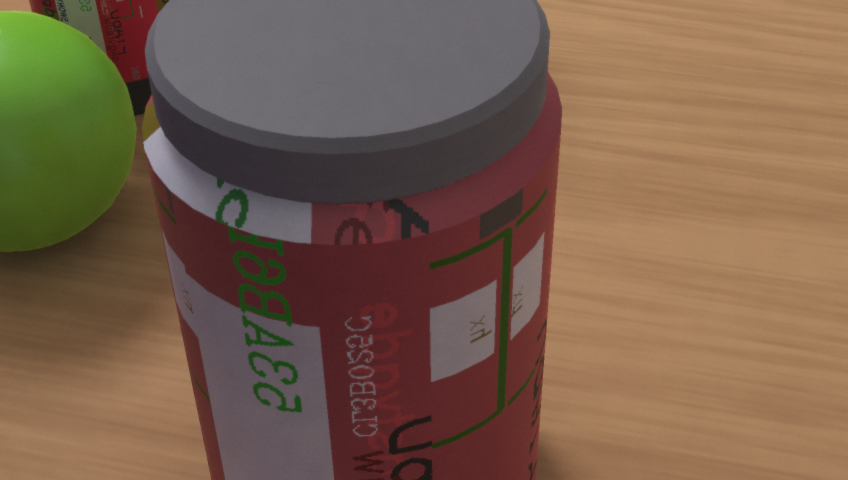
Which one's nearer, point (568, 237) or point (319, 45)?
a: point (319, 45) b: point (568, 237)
a: point (319, 45)
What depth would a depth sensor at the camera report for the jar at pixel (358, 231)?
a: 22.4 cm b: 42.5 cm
a: 22.4 cm
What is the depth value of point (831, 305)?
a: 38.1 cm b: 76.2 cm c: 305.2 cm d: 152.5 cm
a: 38.1 cm
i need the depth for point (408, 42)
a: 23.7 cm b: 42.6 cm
a: 23.7 cm
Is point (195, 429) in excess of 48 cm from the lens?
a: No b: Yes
a: No
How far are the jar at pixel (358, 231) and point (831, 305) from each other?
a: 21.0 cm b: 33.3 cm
a: 21.0 cm
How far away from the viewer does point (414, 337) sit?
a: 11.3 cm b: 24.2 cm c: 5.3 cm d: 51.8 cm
b: 24.2 cm
